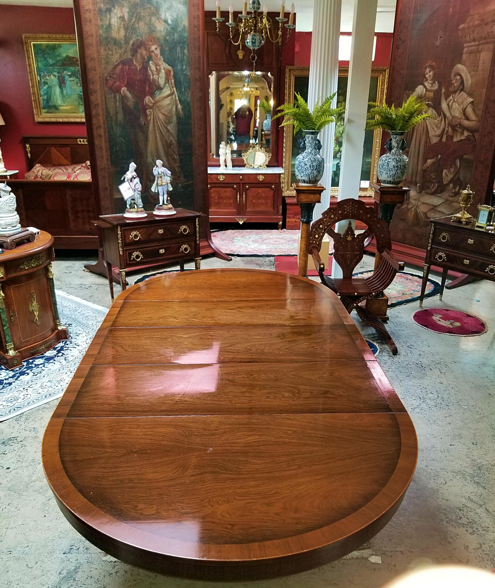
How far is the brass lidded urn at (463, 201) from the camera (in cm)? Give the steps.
Edge pixels: (469, 184), (461, 223)
True size: about 36.1 cm
Size in pixels = sqrt((469 - 461)^2 + (223 - 184)^2) = 40 px
Focal length: about 440 px
Depth = focal length * true size / size in pixels = 440 * 36.1 / 40 = 397.1 cm
